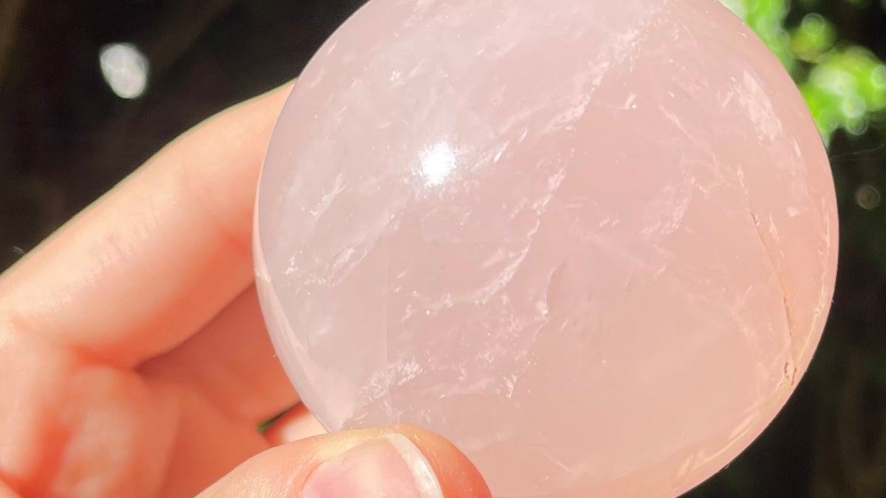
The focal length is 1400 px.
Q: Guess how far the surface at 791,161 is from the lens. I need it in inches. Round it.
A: 6 inches
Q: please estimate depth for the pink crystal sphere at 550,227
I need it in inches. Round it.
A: 5 inches
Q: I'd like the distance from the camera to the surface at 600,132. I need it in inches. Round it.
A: 5 inches
